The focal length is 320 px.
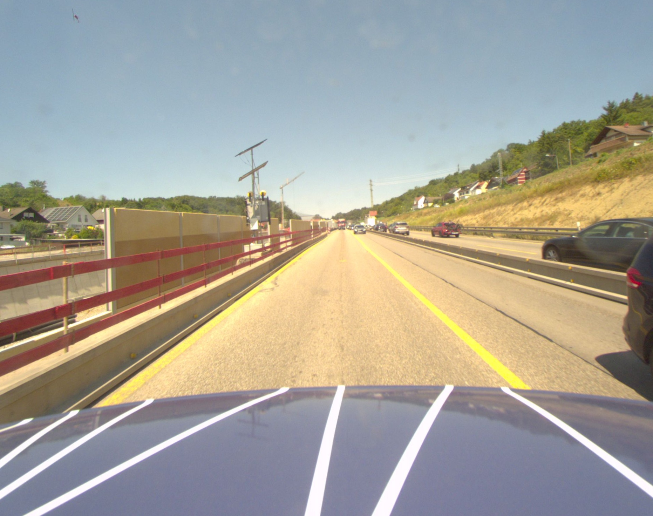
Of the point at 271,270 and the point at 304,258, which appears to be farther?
the point at 304,258

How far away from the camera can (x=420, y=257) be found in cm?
1444

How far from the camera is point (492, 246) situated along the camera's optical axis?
61.6 feet

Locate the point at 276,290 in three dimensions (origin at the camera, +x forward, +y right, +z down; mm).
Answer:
(8678, -1299, 821)

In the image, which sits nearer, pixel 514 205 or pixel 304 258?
pixel 304 258

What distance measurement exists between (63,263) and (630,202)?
50.9 metres

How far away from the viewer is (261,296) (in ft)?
25.9

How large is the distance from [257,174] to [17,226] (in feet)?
299

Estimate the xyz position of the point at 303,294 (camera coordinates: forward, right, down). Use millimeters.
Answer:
(7923, -538, 864)

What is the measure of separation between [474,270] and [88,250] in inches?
2001

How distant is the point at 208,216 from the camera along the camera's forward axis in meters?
20.3

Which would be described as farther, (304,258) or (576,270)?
(304,258)

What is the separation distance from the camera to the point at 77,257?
123ft

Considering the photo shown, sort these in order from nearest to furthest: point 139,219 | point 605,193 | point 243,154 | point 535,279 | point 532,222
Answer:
point 535,279
point 139,219
point 243,154
point 605,193
point 532,222

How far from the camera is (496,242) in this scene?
72.0 feet

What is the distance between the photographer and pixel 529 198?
113 ft

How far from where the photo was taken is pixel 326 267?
40.4ft

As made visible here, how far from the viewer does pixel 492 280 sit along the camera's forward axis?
333 inches

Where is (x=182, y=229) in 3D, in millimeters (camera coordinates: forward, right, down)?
(17206, -7566, -1556)

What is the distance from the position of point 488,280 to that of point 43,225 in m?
103

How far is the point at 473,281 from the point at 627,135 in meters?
80.4

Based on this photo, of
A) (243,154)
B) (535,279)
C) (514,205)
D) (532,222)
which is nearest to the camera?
(535,279)

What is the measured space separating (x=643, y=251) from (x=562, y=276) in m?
0.77
